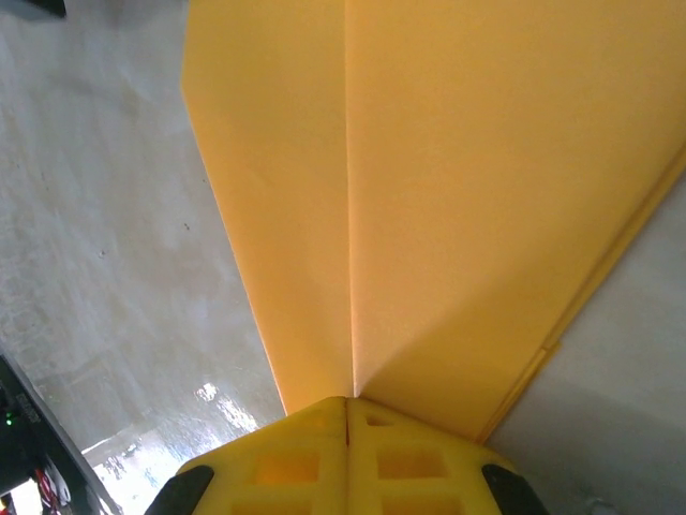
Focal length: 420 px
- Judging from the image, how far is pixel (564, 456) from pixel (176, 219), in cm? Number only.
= 11.0
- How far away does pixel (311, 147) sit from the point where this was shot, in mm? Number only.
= 79
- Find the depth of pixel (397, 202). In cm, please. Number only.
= 7.0
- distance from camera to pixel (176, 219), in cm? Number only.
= 12.3
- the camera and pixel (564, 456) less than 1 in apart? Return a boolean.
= false
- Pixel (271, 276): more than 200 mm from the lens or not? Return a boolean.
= false
